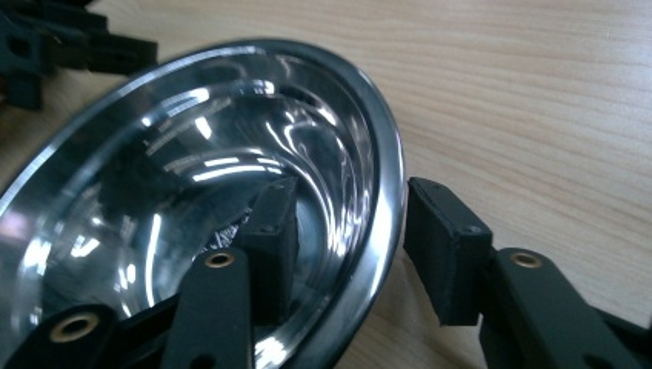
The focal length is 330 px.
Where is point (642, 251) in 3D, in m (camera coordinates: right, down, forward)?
(0.093, 0.019, 0.097)

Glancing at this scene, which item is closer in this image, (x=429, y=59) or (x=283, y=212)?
(x=283, y=212)

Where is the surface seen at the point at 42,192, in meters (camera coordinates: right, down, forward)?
(-0.112, 0.003, 0.131)

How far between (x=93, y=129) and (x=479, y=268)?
15.8cm

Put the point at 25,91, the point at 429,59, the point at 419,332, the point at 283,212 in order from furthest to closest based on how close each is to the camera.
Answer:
the point at 25,91, the point at 429,59, the point at 419,332, the point at 283,212

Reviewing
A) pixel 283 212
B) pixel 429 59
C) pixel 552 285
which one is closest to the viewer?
pixel 552 285

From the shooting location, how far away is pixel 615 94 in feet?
0.417

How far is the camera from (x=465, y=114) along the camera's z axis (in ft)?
0.462

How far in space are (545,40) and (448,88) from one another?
0.050m

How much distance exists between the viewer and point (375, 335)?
10.4cm

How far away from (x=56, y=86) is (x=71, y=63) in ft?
0.374

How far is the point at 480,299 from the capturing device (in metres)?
0.073

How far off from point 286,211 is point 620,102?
0.134 meters

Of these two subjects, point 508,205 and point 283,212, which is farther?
point 508,205

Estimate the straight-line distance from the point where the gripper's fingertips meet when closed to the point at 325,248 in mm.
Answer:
16

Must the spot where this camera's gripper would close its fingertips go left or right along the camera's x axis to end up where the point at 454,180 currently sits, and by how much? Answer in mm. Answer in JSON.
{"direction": "right", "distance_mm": 40}

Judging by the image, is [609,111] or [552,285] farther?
[609,111]

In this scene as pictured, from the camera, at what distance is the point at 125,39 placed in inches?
7.62

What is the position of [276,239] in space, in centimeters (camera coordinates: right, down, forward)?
(-1.0, 1.2, 7.2)

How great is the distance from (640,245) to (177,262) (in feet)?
0.507

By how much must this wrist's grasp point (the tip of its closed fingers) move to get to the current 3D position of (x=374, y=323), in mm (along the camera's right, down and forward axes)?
(7, 36, -6)

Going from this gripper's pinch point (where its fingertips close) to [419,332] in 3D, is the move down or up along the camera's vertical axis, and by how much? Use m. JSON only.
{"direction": "down", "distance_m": 0.037}

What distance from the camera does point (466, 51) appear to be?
0.529 feet

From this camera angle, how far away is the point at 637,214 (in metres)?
0.103

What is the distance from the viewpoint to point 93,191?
0.143 metres

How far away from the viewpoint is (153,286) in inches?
4.91

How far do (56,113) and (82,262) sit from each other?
17.3cm
